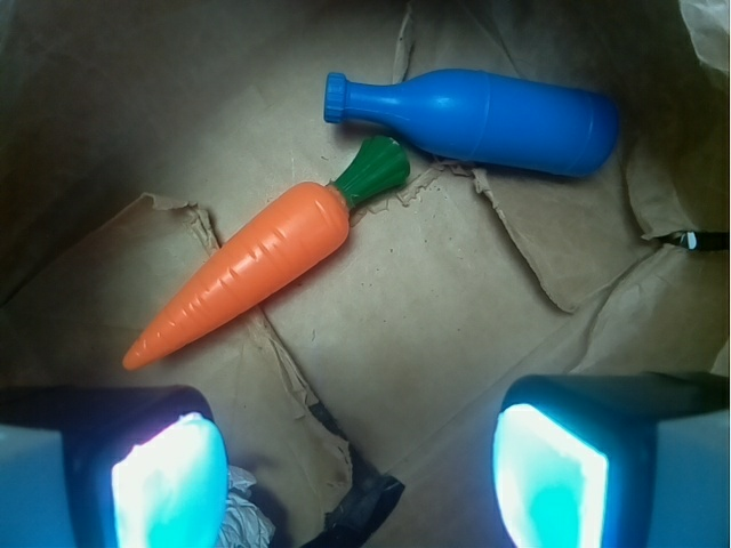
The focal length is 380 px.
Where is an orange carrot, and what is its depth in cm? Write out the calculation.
Pixel: (256, 268)
Edge pixels: (124, 356), (404, 153)
Apparent size = sqrt((404 - 124)**2 + (356 - 153)**2) = 346 px
Actual size ~ 12.7 cm
Distance = focal length * actual size / apparent size = 380 * 12.7 / 346 = 13.9 cm
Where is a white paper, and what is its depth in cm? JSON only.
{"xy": [241, 515], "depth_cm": 12.3}
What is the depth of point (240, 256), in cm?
13.1
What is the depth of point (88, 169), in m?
0.14
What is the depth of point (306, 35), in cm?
15.6
